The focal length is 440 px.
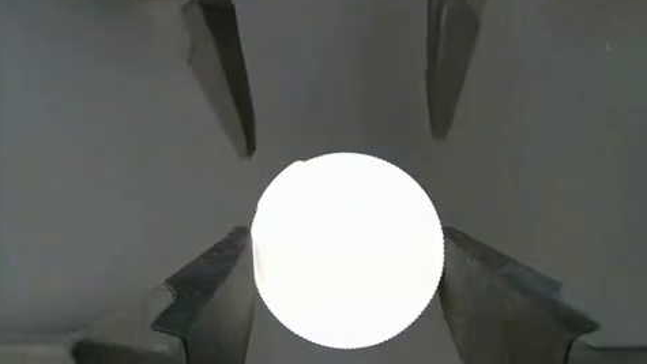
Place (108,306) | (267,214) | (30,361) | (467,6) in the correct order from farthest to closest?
(108,306)
(467,6)
(267,214)
(30,361)

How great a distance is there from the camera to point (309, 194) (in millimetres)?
102

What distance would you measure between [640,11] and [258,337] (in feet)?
1.043

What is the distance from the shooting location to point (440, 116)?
5.51 inches

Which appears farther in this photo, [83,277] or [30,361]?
[83,277]

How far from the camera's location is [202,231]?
0.297 meters

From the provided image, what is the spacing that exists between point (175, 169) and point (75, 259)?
0.097 m

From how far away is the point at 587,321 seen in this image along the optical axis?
64 mm

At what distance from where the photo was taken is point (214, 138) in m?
0.304

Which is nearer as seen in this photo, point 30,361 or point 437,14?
point 30,361

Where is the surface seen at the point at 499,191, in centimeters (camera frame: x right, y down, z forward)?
(10.9, 0.6, 27.9)

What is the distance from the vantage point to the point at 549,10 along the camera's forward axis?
28.7 centimetres

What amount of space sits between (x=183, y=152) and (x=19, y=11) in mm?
182

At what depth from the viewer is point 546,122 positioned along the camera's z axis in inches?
11.03

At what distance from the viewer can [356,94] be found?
0.969 feet

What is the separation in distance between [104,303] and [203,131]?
13.8 centimetres

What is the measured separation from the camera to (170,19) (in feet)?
0.418

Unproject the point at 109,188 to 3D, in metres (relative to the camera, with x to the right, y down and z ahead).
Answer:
(-0.153, 0.005, 0.309)

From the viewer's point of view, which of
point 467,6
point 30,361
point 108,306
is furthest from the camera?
point 108,306

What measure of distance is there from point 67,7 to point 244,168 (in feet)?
0.631

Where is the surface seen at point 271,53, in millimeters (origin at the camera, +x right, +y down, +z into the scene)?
(-36, -89, 305)

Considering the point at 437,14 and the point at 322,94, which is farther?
the point at 322,94

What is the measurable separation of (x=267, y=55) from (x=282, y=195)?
0.225m
